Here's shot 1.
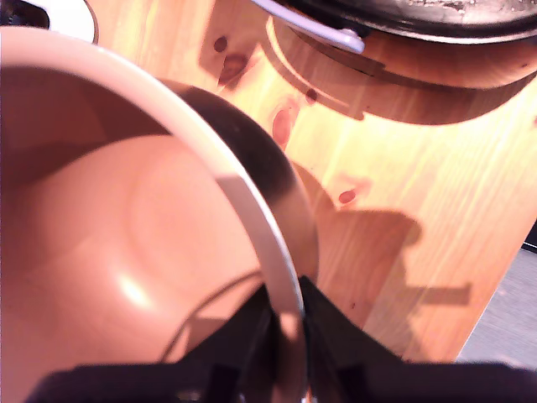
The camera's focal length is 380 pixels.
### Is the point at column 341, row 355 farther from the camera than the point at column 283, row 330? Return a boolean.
False

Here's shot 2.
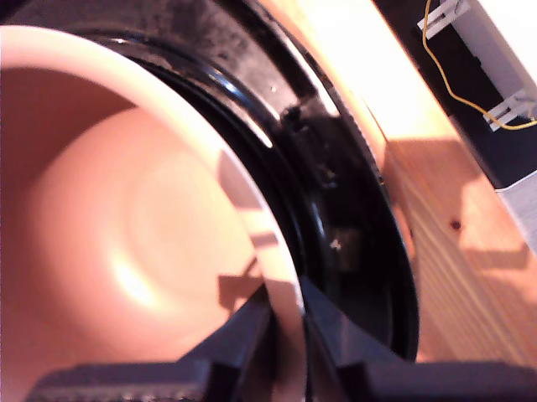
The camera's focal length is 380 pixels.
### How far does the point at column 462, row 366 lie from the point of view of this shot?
5.6 cm

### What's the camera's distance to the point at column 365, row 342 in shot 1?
8.7 cm

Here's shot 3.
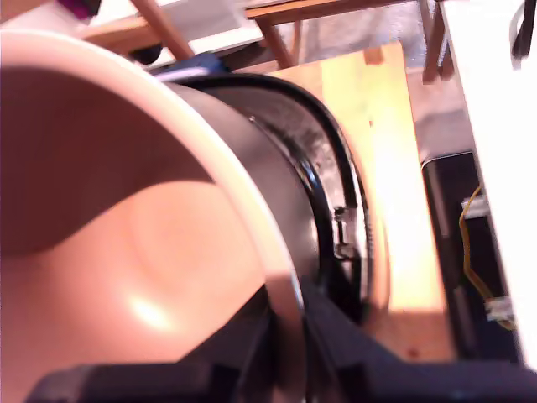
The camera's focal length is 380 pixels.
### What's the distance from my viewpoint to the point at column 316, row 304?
10.7 cm

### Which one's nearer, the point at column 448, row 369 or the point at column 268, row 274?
The point at column 448, row 369

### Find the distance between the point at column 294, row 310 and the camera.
10.2 cm

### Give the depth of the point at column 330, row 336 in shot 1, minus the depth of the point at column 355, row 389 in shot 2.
2.6 cm

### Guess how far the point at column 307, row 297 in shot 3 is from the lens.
11.2 cm

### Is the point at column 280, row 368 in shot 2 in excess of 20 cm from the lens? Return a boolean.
False

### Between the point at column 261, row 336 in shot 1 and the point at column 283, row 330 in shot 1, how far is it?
1.3 cm

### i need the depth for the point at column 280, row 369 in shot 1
10.9 cm

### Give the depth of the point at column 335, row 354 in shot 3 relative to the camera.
8.2 cm

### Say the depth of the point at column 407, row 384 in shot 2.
5.3 cm

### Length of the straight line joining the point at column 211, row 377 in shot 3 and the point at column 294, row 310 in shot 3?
4.6 cm

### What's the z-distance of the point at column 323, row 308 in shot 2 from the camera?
10.4 cm

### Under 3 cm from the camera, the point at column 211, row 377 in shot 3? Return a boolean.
False

